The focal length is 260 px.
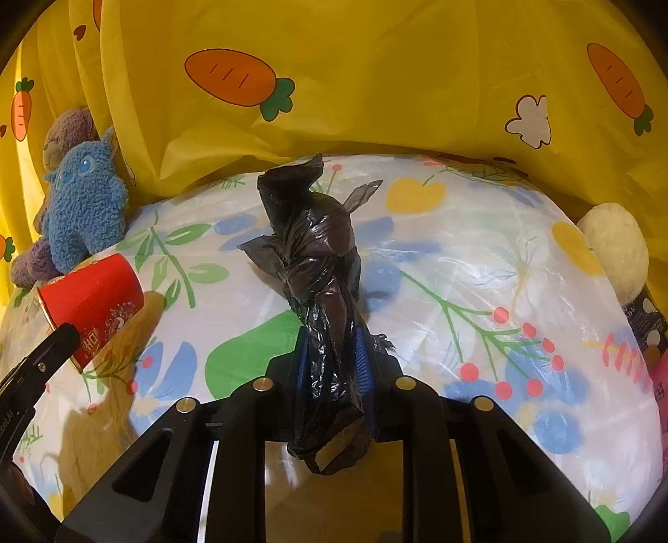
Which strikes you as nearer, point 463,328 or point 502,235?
point 463,328

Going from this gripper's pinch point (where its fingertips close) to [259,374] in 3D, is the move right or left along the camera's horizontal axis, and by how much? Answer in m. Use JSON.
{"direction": "left", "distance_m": 0.045}

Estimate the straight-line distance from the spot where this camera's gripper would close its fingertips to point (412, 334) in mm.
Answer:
52

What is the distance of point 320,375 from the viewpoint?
9.5cm

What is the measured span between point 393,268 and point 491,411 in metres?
0.14

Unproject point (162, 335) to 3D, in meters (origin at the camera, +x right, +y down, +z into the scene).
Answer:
(-0.135, 0.049, 0.169)

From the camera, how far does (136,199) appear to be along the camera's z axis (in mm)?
324

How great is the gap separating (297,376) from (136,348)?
0.17 m

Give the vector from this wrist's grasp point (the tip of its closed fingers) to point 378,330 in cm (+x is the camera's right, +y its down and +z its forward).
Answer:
(2.8, -0.1, 2.6)

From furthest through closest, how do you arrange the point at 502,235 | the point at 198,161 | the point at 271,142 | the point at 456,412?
1. the point at 271,142
2. the point at 198,161
3. the point at 502,235
4. the point at 456,412

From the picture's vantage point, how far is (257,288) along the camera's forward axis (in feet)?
0.64

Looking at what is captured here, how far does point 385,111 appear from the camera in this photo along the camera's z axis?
9.12 inches

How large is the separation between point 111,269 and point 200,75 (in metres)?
0.28

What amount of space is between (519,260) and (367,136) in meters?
0.21

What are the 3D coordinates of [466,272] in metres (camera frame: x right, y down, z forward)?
(0.099, -0.001, 0.172)

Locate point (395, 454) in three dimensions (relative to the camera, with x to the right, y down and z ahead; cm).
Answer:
(3.1, 9.0, 10.2)

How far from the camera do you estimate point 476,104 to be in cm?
17.7

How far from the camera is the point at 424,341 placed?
0.14m

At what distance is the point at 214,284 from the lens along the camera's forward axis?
0.20 m

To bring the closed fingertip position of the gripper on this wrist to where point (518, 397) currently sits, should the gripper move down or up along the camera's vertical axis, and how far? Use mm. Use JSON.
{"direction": "down", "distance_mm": 35}

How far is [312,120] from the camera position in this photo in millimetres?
277

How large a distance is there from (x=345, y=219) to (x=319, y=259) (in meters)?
0.02

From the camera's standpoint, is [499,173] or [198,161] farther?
[198,161]

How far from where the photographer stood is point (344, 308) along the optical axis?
0.344 feet

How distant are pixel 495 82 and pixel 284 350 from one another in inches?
11.08

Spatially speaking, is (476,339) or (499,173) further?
(499,173)

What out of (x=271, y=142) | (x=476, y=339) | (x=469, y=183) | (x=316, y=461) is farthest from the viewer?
(x=271, y=142)
